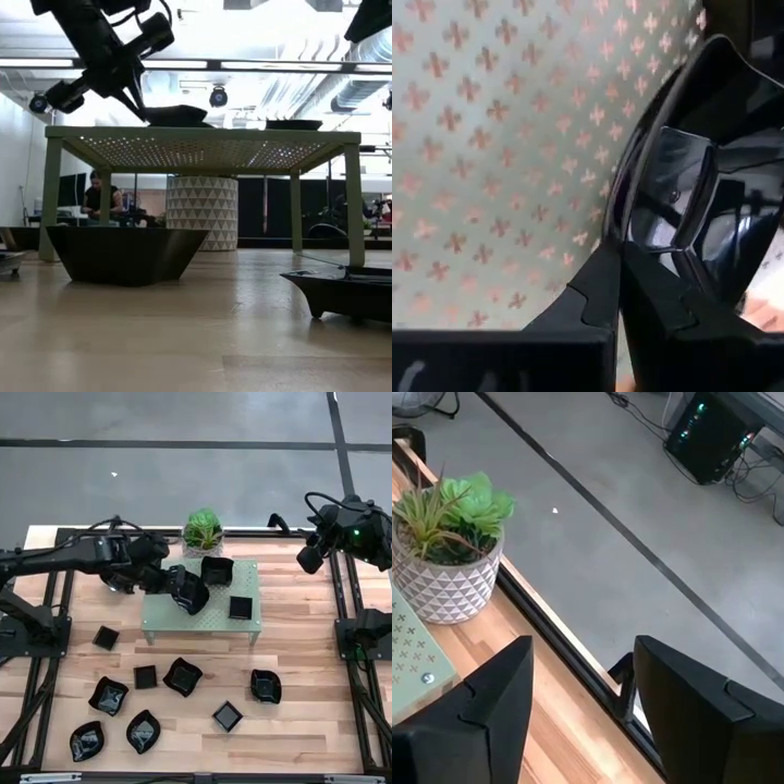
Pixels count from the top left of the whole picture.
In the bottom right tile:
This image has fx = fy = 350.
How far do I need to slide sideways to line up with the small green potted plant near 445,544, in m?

0.126 metres left

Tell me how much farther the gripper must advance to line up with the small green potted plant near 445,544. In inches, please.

10.4 inches

